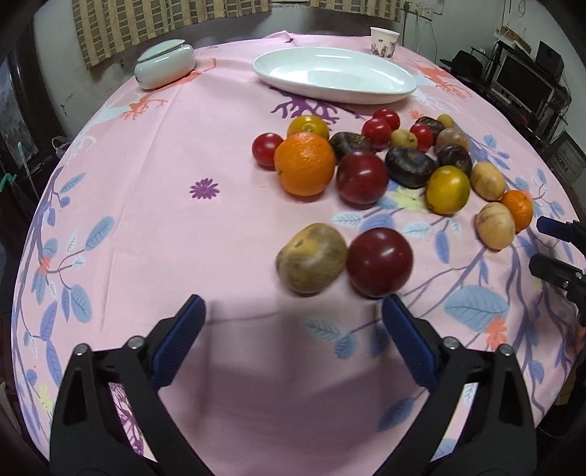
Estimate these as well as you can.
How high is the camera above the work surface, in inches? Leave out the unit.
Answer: 5.1
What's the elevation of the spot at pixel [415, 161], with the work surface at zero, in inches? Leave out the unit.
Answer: 0.7
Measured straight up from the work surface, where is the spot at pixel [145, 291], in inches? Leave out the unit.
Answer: 0.0
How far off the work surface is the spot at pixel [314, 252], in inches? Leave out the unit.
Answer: 1.2
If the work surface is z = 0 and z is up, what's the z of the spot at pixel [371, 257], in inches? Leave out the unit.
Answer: 1.2
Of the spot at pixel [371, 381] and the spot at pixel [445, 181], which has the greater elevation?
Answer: spot at pixel [445, 181]
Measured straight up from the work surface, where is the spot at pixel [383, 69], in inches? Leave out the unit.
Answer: 0.7
